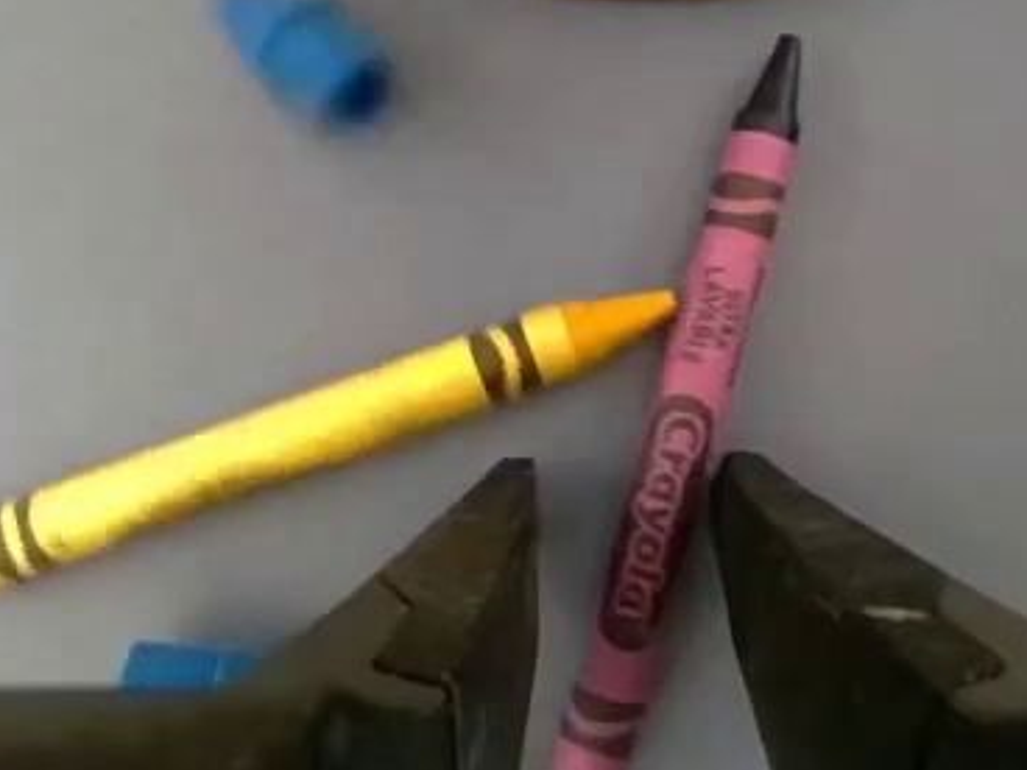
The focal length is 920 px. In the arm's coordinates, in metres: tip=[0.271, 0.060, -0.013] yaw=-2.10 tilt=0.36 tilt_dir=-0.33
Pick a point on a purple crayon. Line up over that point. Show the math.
Purple crayon: pixel (676, 414)
Spot straight below the gripper: (638, 509)
Offset right in the image ~ 0.005 m
Offset up in the image ~ 0.012 m
Image right, in the arm's axes = (cos(yaw), sin(yaw)) = (cos(-2.10), sin(-2.10)) = (-0.505, -0.863)
Image up, in the arm's axes = (-sin(yaw), cos(yaw)) = (0.863, -0.505)
Move = offset right * image right + offset up * image up = 0.005 * (-0.505, -0.863) + 0.012 * (0.863, -0.505) = (0.008, -0.010) m
New position = tip + move = (0.271, 0.060) + (0.008, -0.010) = (0.279, 0.050) m
Length of the move = sqrt(0.008**2 + (-0.010)**2) = 0.013 m
Lined up before moving (within 0.02 m)? 0.013 < 0.02, so yes
